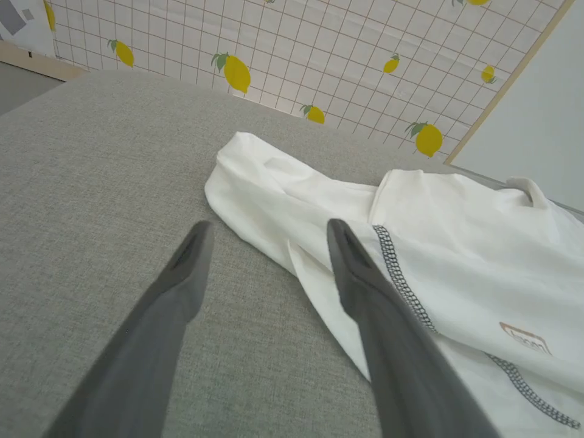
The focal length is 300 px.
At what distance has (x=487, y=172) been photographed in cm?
117.3

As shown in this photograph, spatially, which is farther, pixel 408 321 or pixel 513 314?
pixel 513 314

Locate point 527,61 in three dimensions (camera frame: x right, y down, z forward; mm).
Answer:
(575, -387, 755)

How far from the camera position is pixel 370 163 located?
345 millimetres

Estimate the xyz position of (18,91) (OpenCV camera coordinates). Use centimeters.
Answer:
(-84.6, -39.6, 80.1)

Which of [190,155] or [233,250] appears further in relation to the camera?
[190,155]

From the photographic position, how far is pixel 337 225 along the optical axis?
0.387 feet

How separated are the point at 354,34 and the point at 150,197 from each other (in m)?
0.742

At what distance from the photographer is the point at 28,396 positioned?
11.4cm

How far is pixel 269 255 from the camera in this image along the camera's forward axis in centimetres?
20.5

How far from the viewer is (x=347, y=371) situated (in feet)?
0.548

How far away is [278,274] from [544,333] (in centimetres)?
19.1

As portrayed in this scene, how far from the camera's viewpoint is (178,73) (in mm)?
835

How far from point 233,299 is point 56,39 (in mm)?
1088

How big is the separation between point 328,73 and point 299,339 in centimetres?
79.8

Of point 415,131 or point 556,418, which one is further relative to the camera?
point 415,131

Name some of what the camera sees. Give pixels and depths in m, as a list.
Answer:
- garment (478, 273): 0.214 m
- lemon-patterned grid panel (295, 48): 0.776 m

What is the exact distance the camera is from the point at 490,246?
0.832ft
